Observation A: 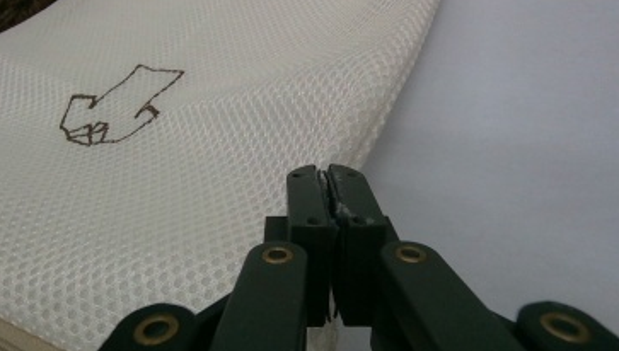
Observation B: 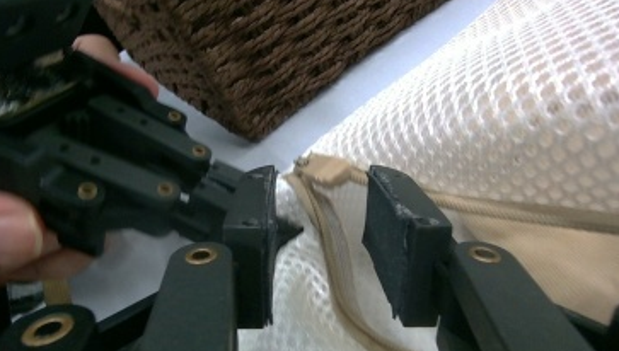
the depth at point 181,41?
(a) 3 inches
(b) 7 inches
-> (b)
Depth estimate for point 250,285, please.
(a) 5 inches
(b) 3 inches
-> (b)
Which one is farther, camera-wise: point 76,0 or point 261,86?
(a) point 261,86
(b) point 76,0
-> (a)
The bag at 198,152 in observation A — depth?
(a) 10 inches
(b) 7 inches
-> (b)
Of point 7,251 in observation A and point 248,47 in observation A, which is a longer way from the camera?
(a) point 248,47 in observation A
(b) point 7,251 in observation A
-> (a)
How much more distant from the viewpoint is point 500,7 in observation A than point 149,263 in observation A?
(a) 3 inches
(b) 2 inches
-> (a)
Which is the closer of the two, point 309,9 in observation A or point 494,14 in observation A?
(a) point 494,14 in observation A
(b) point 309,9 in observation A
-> (a)
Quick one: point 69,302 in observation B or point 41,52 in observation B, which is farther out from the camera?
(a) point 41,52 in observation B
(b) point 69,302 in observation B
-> (b)
